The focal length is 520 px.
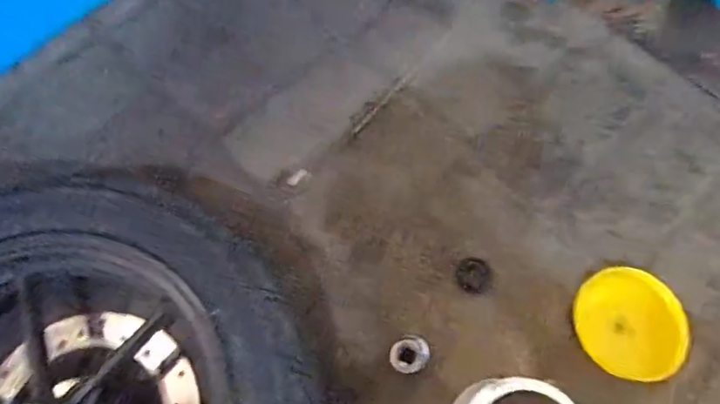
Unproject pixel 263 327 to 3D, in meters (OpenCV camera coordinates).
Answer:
(-0.077, 0.101, 0.419)

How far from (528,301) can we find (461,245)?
8.7 cm

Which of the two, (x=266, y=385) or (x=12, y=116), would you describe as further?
(x=12, y=116)

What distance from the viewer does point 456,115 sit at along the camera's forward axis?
1.969 ft

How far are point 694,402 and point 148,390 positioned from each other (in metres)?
0.508

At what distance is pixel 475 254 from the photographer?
0.545 metres

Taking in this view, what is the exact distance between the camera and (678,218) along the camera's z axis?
22.34 inches

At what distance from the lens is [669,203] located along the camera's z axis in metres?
0.573

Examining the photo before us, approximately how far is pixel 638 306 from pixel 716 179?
19.2 cm

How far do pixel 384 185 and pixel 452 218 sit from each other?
0.267 ft

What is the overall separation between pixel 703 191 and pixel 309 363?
0.469m

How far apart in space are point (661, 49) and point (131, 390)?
0.707 meters

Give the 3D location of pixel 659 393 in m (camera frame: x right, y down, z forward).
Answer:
(0.284, 0.181, 0.496)

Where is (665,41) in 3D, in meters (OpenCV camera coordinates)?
(0.379, -0.199, 0.649)

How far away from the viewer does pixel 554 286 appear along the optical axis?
533 millimetres

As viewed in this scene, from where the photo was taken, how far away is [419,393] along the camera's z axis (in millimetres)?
497

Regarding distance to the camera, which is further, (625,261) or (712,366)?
(625,261)

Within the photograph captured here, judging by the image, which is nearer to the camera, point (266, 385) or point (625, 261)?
point (266, 385)

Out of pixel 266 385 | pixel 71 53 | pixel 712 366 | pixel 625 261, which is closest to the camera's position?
pixel 266 385

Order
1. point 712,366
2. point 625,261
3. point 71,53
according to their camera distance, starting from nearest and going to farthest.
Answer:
point 712,366, point 625,261, point 71,53

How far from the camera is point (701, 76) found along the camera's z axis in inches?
25.43

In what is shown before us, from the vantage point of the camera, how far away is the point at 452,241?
1.804 feet

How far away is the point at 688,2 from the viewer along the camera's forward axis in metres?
0.633
